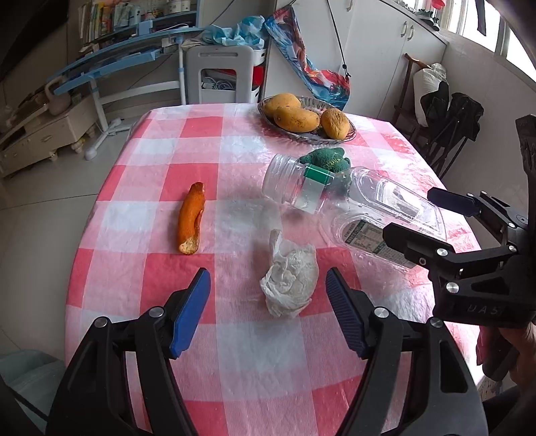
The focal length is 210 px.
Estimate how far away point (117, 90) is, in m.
0.864
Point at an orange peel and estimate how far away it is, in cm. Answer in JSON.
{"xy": [190, 218], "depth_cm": 15.2}
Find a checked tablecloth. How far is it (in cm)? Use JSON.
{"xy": [161, 268], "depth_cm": 13.6}
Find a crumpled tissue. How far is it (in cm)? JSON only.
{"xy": [289, 286], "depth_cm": 12.7}
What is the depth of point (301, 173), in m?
0.150
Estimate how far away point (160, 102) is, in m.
1.054
